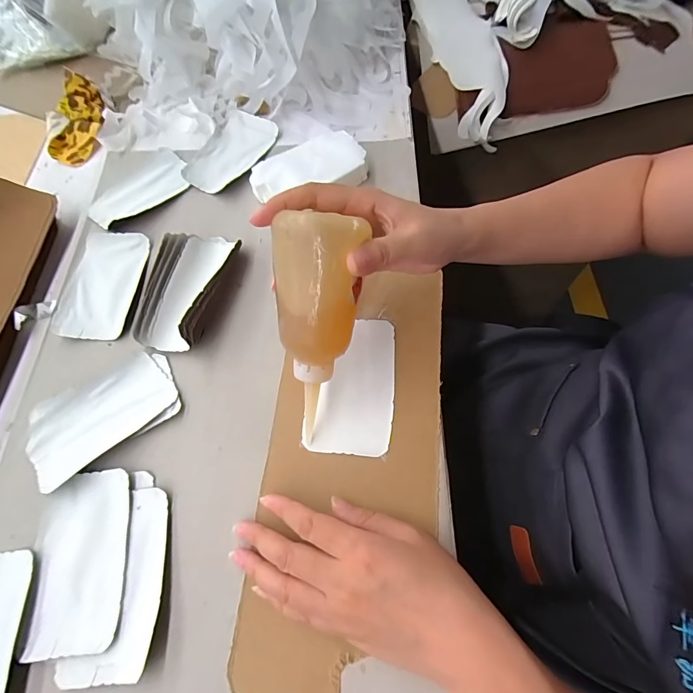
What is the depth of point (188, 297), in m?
0.351
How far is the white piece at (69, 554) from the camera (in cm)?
28.6
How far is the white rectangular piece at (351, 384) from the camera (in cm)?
33.1
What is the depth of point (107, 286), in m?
0.379
